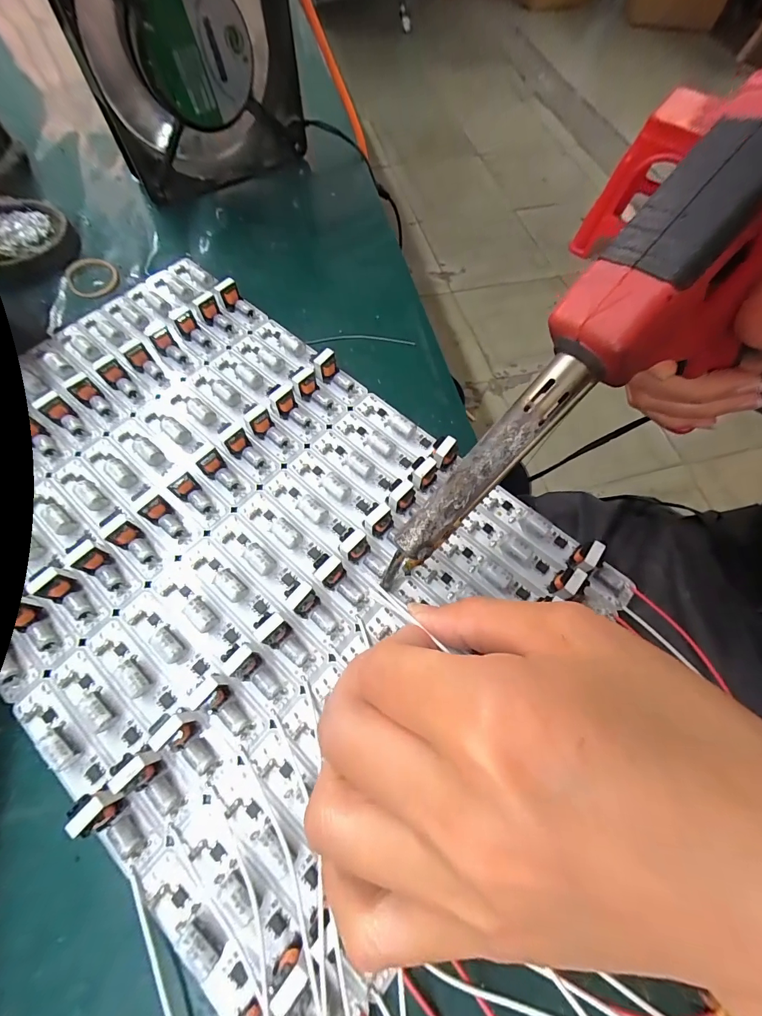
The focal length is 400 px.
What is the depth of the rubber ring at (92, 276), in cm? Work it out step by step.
Opposite edges: (64, 278), (120, 278)
Actual size ≈ 3.4 cm
Size in the image = 120 − 64 = 56 px
Depth = focal length × actual size / size in the image = 400 × 3.4 / 56 = 24.3 cm
